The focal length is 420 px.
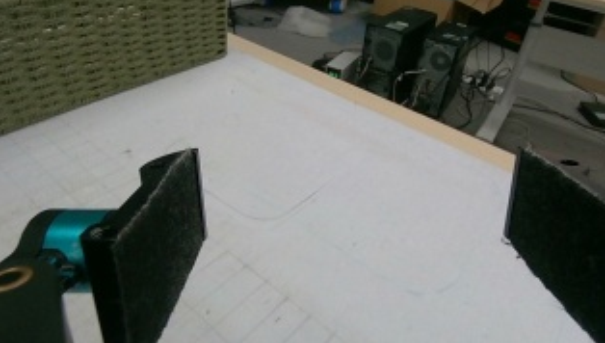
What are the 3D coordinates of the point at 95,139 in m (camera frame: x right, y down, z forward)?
(-0.199, -0.031, 0.405)

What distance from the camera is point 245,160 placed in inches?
15.66

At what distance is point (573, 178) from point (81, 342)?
26.4 cm

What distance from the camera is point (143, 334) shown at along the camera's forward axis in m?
0.072

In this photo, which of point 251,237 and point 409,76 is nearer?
point 251,237

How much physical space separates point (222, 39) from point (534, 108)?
194.5 centimetres

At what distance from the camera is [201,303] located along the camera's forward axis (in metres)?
0.275

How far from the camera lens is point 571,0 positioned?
118.6 cm

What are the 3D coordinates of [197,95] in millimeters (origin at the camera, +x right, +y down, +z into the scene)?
(-123, -89, 491)

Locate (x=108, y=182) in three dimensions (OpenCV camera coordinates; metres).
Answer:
(-0.164, 0.009, 0.358)

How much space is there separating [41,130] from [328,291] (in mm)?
321

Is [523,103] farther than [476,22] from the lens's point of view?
No

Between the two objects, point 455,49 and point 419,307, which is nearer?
point 419,307

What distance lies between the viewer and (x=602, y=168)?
1.661 m

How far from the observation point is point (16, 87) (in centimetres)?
38.7

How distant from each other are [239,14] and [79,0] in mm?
2546

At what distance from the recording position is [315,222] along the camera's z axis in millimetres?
341

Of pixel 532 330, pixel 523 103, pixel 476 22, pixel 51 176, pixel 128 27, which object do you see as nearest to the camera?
pixel 532 330

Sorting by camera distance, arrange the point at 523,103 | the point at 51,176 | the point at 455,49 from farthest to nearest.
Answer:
the point at 523,103 > the point at 455,49 > the point at 51,176

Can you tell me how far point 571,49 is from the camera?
5.325ft

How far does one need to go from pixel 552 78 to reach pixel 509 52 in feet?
1.081

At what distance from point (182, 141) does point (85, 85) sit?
128 millimetres

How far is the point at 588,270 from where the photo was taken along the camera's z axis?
0.074 meters
